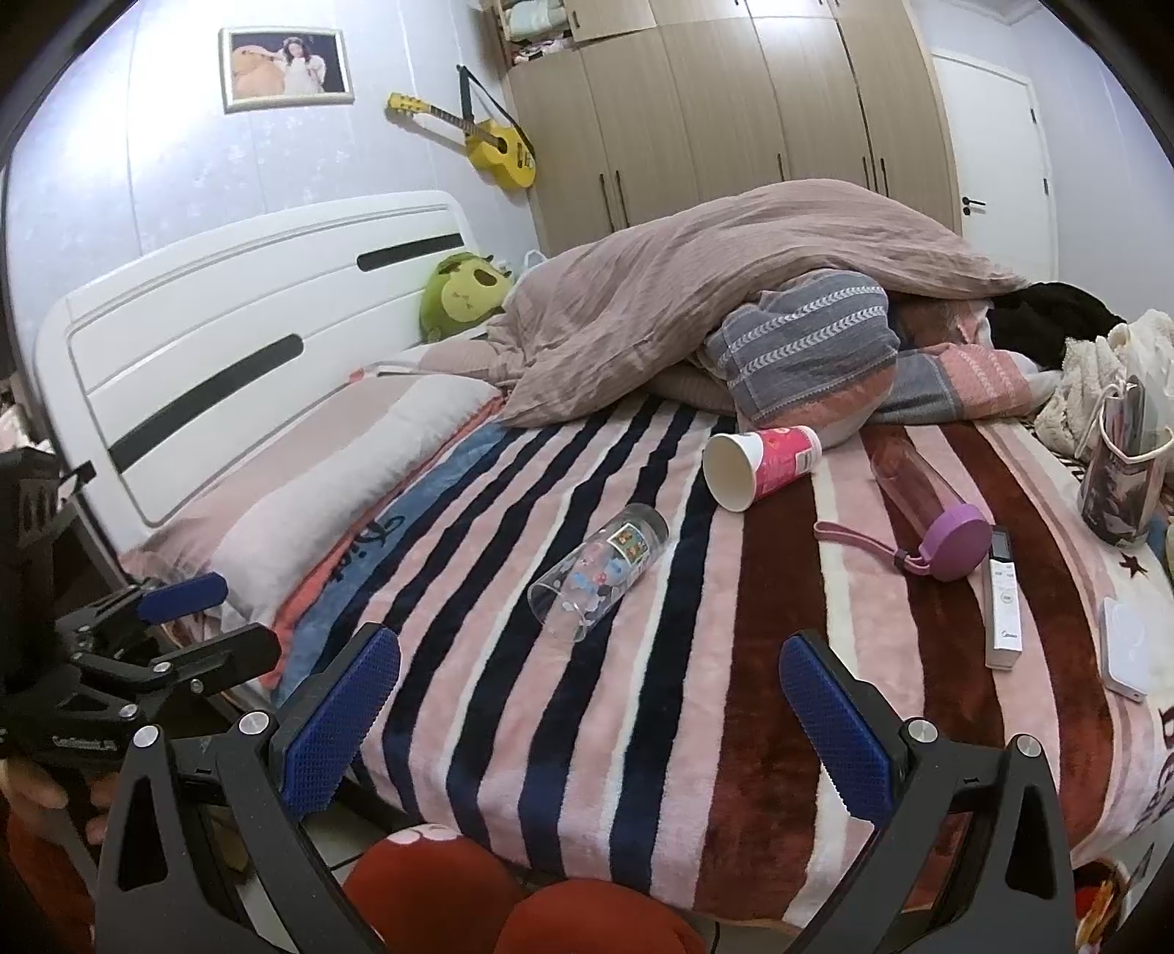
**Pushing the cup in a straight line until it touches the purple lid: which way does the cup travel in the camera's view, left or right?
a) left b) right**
b)

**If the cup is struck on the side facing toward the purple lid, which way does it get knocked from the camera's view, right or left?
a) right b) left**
b)

